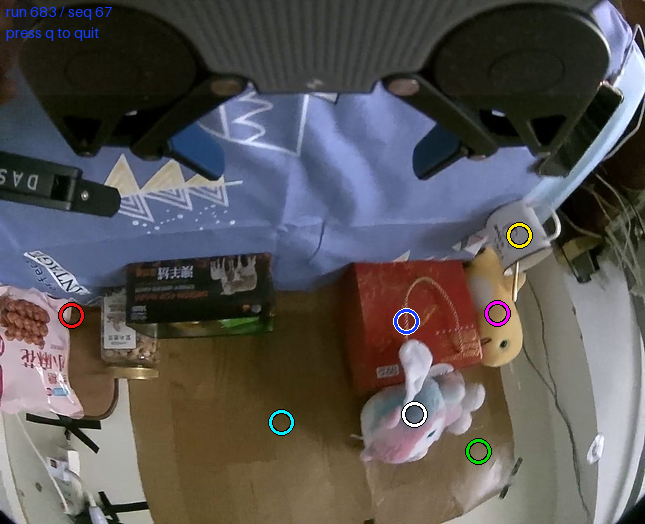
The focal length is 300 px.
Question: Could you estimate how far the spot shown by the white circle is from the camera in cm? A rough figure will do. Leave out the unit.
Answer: 35

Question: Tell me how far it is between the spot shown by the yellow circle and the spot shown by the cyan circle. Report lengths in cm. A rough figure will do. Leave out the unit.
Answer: 47

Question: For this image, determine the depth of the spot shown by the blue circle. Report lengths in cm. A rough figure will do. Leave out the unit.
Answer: 42

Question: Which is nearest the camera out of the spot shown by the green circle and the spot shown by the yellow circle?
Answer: spot shown by the yellow circle

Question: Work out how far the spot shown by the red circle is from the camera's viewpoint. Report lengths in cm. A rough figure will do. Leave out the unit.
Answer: 44

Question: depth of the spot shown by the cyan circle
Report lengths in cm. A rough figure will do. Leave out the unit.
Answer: 45

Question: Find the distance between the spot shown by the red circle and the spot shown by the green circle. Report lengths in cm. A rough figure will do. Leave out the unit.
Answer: 86

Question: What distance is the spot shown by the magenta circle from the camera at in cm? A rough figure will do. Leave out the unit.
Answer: 44

